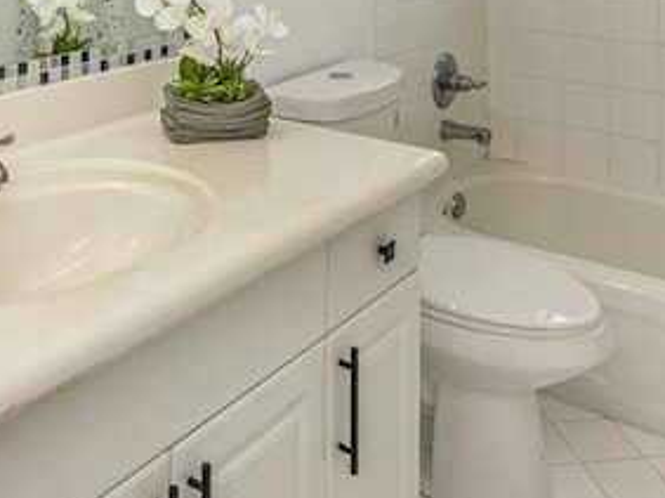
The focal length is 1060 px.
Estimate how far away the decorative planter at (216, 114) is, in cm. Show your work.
Edges: (160, 116), (271, 112)
True size ~ 18.9 cm
Size in the image = sqrt((271 - 160)**2 + (116 - 112)**2) = 111 px
Depth = focal length * true size / size in the image = 1060 * 18.9 / 111 = 180.5 cm
